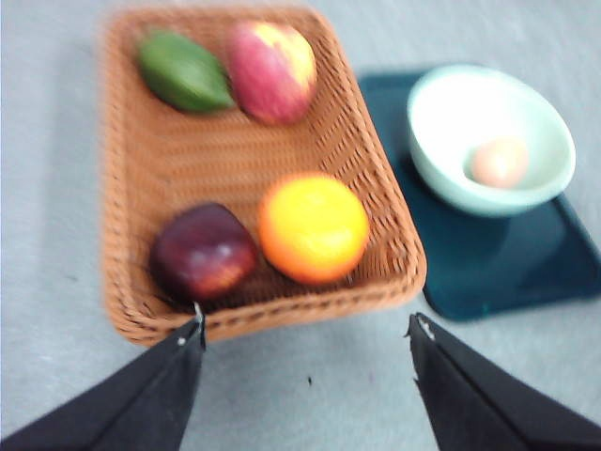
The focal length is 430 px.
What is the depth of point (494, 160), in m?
0.39
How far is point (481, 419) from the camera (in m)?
0.09
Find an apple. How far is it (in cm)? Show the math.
Pixel: (269, 55)
Edges: (271, 23), (271, 123)
Size in pixels = 123 − 23 = 100 px
Actual size ≈ 8.1 cm
Depth = focal length × actual size / size in pixels = 430 × 8.1 / 100 = 34.8 cm
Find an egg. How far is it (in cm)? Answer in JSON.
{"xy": [500, 162], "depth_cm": 39.0}
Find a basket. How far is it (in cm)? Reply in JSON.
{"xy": [172, 160], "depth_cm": 35.7}
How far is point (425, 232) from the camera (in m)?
0.37
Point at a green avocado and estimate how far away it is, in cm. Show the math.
Pixel: (180, 70)
Edges: (169, 102), (202, 48)
Size in pixels = √((202 − 169)² + (102 − 48)²) = 63 px
Actual size ≈ 5.3 cm
Depth = focal length × actual size / size in pixels = 430 × 5.3 / 63 = 36.2 cm
